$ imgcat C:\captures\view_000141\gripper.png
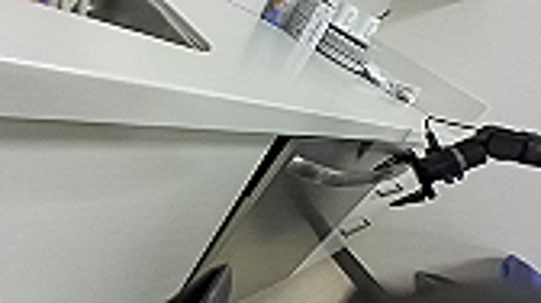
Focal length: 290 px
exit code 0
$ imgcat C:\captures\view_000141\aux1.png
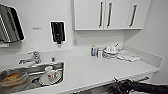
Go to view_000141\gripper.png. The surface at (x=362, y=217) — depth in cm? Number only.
127.1
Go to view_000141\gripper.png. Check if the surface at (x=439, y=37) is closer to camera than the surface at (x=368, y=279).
Yes
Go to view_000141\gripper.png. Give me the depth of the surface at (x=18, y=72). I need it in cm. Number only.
16.8
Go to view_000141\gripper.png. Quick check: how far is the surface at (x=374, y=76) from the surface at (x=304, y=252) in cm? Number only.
73.6
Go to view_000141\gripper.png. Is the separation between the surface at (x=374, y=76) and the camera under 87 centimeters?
No
